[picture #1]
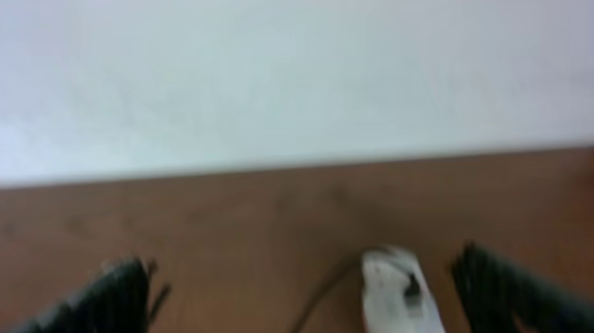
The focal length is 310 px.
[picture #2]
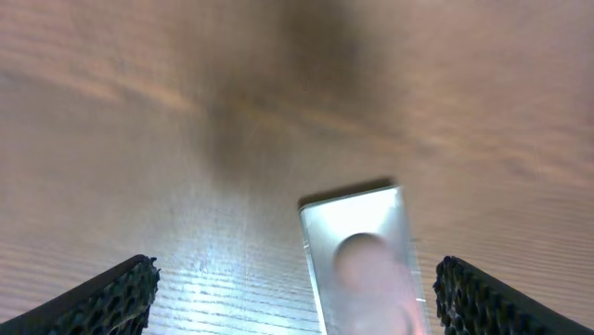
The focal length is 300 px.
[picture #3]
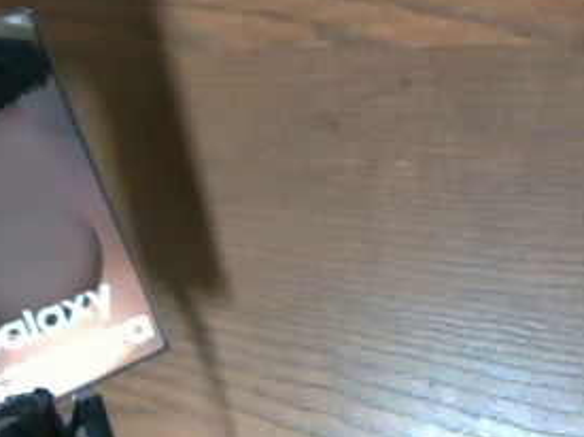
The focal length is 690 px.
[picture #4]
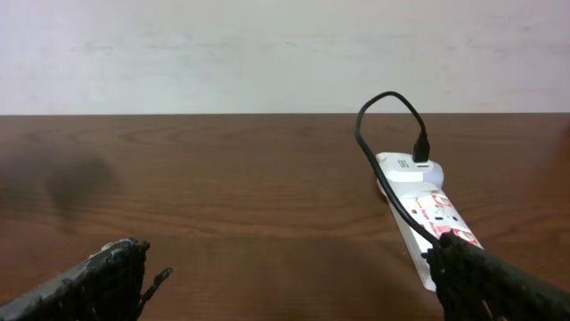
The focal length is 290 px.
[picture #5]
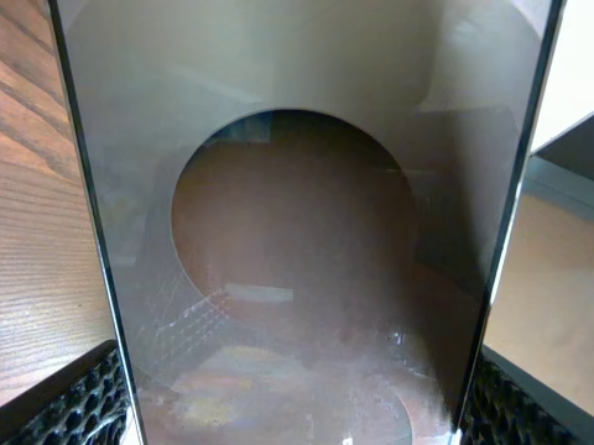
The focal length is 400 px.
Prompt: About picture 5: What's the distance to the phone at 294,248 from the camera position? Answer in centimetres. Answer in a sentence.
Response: Along the camera's viewing axis, the phone at 294,248 is 8 centimeters out.

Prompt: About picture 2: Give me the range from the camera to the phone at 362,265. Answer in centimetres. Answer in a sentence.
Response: The depth of the phone at 362,265 is 22 centimeters.

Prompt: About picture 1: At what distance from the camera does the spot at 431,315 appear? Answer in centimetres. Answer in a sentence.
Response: The estimated depth of the spot at 431,315 from the camera is 30 centimeters.

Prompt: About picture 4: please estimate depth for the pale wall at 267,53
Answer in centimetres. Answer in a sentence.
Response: The camera is separated from the pale wall at 267,53 by 56 centimeters.

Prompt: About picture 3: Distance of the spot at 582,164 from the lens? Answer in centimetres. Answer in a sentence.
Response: The camera's distance to the spot at 582,164 comes out to 26 centimeters.

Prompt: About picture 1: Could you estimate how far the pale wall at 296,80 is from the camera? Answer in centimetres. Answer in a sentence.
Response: The pale wall at 296,80 sits 46 centimeters from the camera.

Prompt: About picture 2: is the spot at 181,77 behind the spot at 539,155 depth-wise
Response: no

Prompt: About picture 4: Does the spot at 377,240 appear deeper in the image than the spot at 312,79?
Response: no

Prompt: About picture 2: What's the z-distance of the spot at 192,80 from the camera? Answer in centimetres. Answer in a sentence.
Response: The spot at 192,80 is at a depth of 22 centimeters.

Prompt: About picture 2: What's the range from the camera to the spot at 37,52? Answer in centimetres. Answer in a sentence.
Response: The spot at 37,52 appears at a camera distance of 20 centimeters.

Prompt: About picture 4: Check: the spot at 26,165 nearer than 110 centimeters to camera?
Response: yes

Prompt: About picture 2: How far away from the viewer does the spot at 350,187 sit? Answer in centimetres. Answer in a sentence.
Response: Along the camera's viewing axis, the spot at 350,187 is 23 centimeters out.

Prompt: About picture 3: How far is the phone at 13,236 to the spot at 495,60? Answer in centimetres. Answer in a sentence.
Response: Going straight from the phone at 13,236 to the spot at 495,60 covers 21 centimeters.

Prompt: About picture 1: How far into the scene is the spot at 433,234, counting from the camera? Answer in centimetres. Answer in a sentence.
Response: The range from the camera to the spot at 433,234 is 43 centimeters.

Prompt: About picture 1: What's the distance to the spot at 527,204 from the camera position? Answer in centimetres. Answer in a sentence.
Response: The estimated depth of the spot at 527,204 from the camera is 46 centimeters.

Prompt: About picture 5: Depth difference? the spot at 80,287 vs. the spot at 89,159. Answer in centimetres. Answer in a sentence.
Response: The spot at 80,287 is farther from the camera than the spot at 89,159 by 25 centimeters.

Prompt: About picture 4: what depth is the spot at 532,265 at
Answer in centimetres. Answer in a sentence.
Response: The spot at 532,265 is at a depth of 29 centimeters.

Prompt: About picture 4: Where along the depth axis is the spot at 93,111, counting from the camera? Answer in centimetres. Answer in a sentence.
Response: Measured from the camera, the spot at 93,111 is 64 centimeters away.

